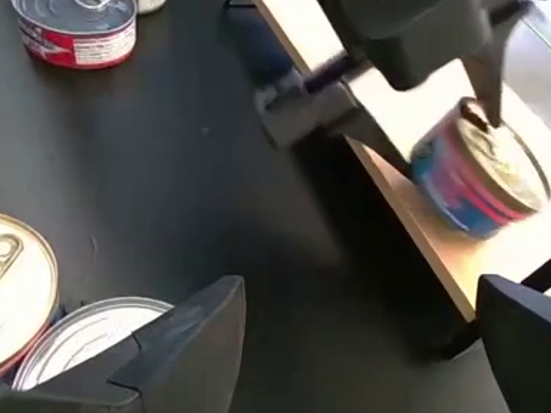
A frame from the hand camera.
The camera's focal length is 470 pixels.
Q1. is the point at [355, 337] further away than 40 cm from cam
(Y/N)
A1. N

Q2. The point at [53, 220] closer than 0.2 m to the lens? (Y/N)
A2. N

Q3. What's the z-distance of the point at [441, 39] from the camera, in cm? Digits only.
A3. 18.4

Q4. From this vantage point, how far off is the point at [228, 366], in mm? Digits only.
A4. 92

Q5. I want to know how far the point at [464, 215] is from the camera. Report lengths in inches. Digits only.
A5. 10.6

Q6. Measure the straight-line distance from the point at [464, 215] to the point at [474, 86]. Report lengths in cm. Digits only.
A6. 7.9

